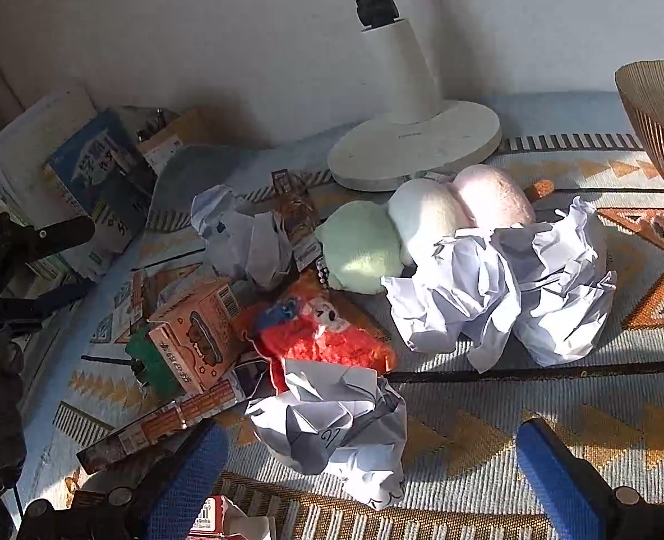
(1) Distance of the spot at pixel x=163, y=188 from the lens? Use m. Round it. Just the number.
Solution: 0.40
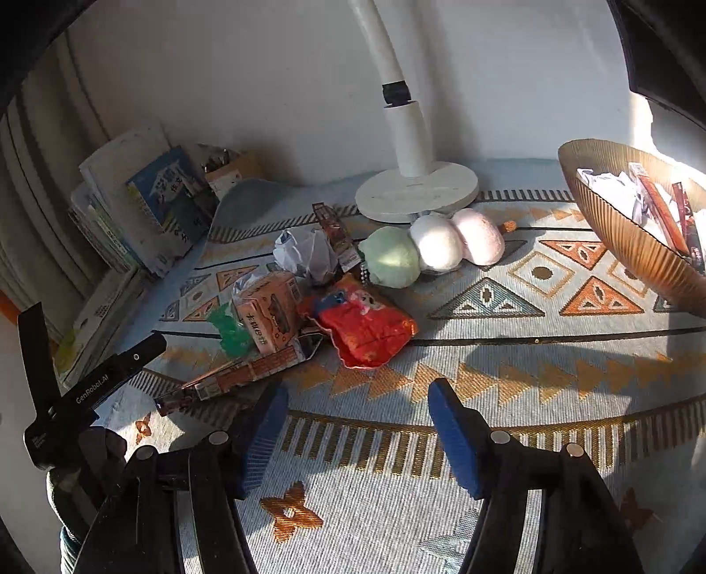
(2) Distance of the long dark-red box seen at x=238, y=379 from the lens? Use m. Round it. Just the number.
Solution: 0.19
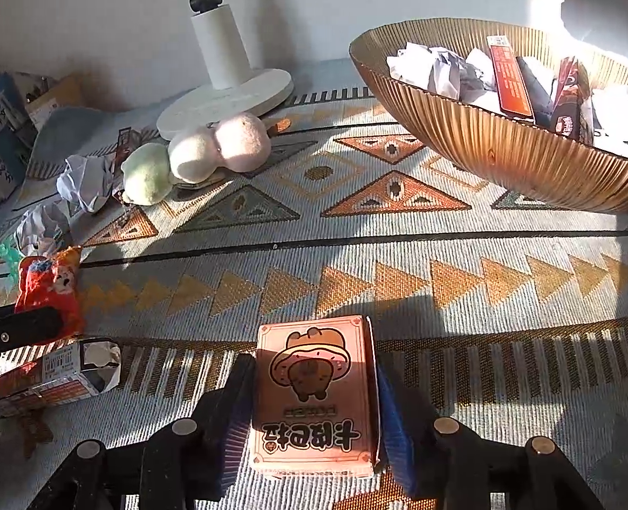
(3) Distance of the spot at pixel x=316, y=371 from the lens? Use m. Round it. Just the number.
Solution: 0.11
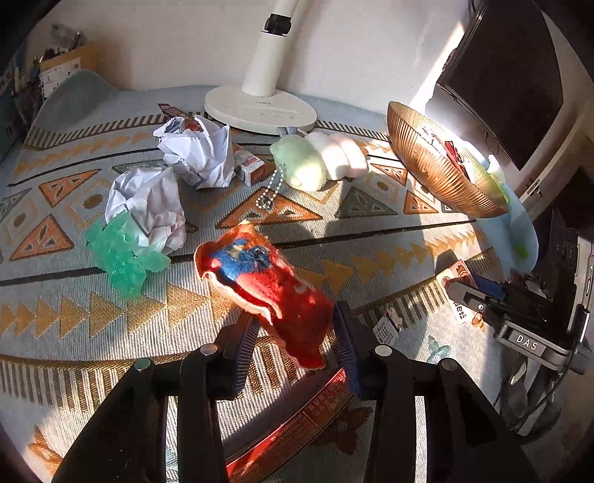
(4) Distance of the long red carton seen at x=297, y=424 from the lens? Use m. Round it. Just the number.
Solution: 0.08
